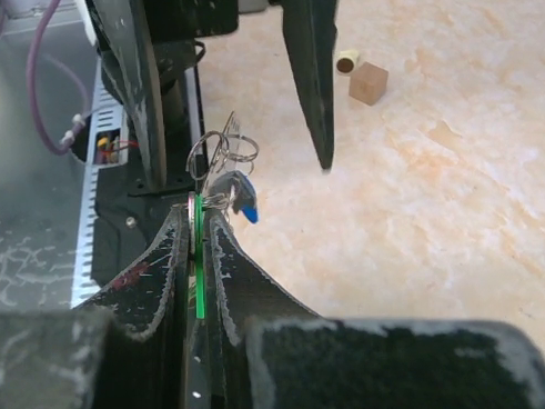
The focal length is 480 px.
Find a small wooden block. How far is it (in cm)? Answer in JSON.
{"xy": [370, 77], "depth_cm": 52.0}
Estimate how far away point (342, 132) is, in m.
0.510
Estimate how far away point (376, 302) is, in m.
0.385
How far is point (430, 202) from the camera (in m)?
0.439
